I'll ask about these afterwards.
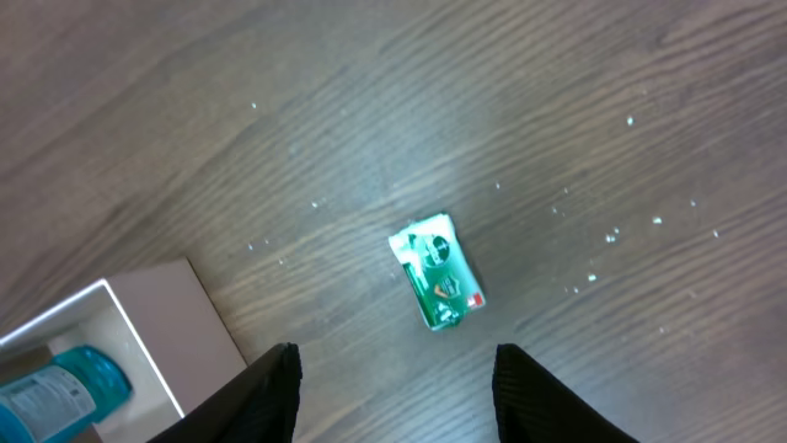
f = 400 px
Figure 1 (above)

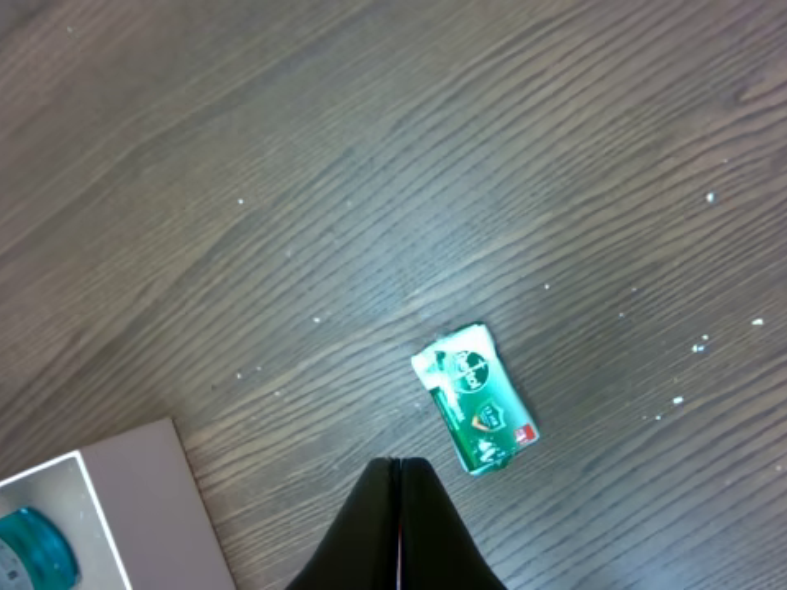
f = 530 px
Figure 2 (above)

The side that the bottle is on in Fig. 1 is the left.
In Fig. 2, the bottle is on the left.
